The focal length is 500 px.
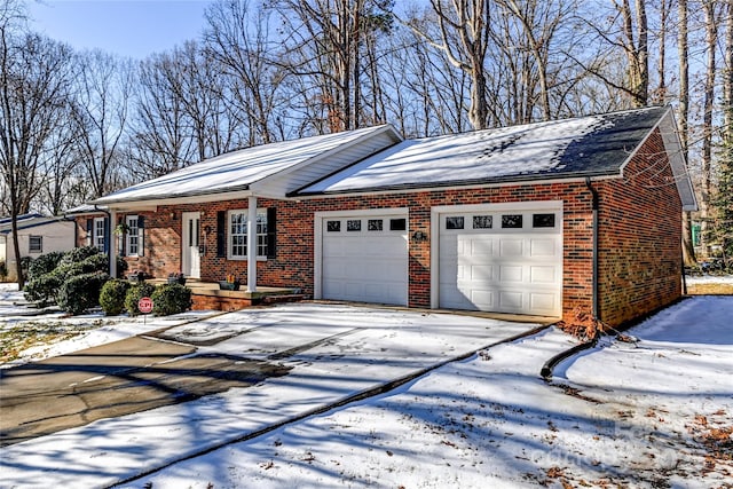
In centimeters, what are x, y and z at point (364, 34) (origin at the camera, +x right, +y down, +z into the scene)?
(-8, -1036, 2466)

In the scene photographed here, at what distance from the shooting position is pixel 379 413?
16.4 feet

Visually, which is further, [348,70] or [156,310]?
[348,70]

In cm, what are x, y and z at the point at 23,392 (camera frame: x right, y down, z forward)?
(-455, 196, 661)

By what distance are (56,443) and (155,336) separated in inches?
198

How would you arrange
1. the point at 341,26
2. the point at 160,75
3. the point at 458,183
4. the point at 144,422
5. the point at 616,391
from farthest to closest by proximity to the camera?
the point at 160,75 → the point at 341,26 → the point at 458,183 → the point at 616,391 → the point at 144,422

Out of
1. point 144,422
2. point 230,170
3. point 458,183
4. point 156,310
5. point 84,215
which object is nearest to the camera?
point 144,422

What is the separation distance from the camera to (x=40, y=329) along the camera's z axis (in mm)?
11570

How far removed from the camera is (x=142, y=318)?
1183 centimetres

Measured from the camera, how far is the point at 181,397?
19.1 ft

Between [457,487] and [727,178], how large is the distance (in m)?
22.6

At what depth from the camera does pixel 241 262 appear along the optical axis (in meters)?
14.5

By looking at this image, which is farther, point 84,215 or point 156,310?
point 84,215

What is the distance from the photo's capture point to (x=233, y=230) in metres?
14.7

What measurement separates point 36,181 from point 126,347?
108 feet

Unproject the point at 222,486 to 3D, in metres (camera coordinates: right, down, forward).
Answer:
(-1.07, 1.80, 3.72)

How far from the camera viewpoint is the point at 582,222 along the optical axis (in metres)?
8.85

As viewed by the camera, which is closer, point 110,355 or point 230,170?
point 110,355

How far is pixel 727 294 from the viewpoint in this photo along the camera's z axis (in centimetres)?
1557

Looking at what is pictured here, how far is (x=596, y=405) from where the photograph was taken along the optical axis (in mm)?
5375

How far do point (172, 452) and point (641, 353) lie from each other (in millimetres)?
6992

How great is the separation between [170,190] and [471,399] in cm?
1174

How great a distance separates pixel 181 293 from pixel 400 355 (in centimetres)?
700
